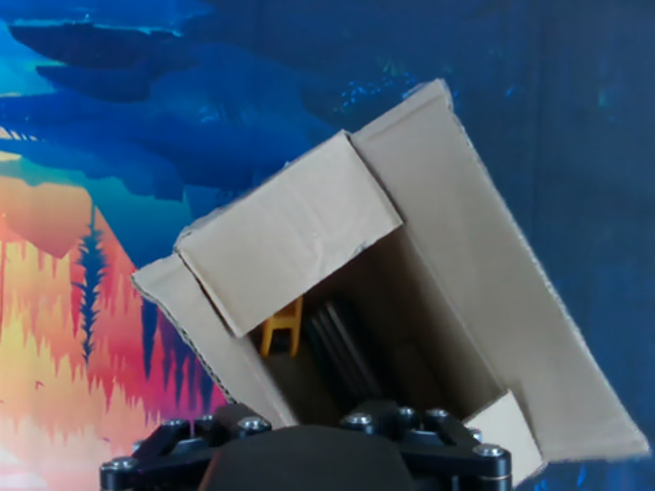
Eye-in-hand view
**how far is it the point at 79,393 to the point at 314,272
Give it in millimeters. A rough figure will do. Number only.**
229

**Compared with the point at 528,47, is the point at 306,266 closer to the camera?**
yep

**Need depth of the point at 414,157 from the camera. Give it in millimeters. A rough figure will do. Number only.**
296

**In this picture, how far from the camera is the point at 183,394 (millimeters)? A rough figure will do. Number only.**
445

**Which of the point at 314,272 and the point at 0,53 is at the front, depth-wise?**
point at 314,272

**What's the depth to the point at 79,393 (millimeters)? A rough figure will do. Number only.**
433

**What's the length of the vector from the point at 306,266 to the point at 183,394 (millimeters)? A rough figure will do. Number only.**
194

